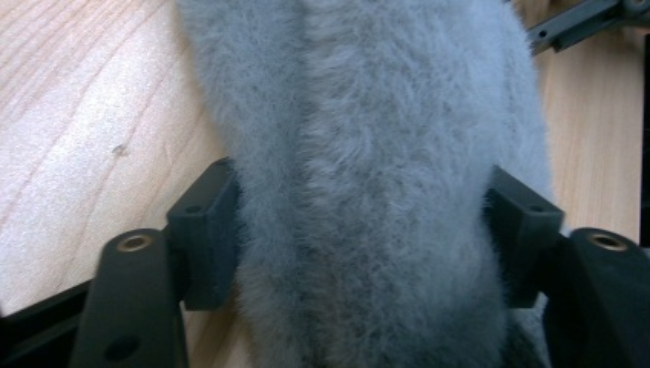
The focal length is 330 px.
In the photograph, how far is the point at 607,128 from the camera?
21.0cm

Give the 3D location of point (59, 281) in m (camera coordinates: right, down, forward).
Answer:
(-0.068, 0.025, 0.084)

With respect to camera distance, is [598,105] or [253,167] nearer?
[253,167]

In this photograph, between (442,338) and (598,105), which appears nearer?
(442,338)

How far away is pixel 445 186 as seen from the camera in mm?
81

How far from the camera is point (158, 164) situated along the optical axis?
0.100m

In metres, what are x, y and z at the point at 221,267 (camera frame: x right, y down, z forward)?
(-0.024, 0.019, 0.076)

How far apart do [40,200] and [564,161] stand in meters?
0.228

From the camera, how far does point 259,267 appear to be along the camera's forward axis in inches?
3.44

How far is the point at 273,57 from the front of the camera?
0.097 metres

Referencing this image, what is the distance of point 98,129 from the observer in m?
0.097

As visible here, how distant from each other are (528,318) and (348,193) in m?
0.053

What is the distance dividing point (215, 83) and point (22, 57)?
5.4 centimetres

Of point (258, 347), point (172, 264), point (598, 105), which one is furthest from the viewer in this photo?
point (598, 105)

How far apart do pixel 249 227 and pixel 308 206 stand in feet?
0.059

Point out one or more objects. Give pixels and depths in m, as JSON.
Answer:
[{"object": "mitten", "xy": [368, 154], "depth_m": 0.081}]

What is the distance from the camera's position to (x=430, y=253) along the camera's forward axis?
7.7cm

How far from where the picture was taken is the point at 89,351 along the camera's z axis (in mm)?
44
